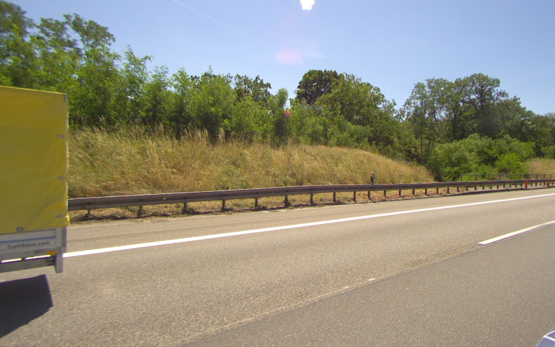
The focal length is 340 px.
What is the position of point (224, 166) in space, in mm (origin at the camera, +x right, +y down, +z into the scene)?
(-2271, -313, 14496)

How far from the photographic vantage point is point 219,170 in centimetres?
1385

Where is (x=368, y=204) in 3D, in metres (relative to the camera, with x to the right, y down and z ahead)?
(3.86, 1.26, 14.19)

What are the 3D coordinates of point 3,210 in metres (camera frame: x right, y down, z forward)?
(-2.77, 0.37, 3.48)

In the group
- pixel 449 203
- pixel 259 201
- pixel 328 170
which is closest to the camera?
pixel 259 201

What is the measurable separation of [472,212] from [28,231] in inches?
480

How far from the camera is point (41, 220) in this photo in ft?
12.0

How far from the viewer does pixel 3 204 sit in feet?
11.4

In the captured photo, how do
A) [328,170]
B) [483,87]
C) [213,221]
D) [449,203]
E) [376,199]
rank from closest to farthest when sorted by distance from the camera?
[213,221]
[449,203]
[376,199]
[328,170]
[483,87]

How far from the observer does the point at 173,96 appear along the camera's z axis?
1704cm

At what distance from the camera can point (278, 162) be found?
16.2 meters

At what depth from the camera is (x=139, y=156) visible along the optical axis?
13.3 metres

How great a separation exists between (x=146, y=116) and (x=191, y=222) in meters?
7.85

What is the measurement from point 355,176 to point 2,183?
17061 millimetres

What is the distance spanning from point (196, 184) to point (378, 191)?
980 centimetres

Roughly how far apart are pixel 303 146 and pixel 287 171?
175 inches

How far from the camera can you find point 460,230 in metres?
8.11

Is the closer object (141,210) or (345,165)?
(141,210)

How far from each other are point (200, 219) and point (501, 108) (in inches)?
2714

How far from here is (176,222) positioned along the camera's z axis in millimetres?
9290

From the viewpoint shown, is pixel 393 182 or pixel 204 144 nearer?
pixel 204 144

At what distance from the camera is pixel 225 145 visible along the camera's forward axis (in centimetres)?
1624
